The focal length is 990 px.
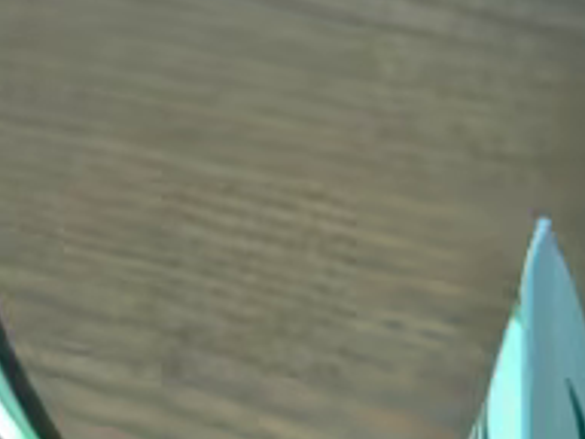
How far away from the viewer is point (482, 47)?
32.2 centimetres

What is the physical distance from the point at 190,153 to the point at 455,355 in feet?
0.364

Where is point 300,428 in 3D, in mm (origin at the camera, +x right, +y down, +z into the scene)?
(3, 63, 300)

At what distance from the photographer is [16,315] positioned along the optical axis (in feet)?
1.123

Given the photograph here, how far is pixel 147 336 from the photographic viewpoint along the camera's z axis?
326mm

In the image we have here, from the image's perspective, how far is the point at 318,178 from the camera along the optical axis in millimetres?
325

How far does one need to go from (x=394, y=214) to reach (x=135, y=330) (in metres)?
0.088

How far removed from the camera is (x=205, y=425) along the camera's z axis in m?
0.310

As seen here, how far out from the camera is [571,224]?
11.57 inches

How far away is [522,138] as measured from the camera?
1.009 ft

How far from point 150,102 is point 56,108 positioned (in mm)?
33

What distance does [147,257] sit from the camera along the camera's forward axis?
33.5 centimetres

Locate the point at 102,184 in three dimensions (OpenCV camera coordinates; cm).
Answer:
(-5.9, -1.0, 34.8)

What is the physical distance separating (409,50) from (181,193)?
8.7 cm

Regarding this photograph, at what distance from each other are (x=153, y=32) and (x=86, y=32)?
0.078ft

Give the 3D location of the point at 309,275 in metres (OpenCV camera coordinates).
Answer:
(0.006, 0.018, 0.315)

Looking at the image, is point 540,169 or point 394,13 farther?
point 394,13

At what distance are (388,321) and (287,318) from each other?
0.104ft

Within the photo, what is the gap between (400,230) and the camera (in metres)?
0.311
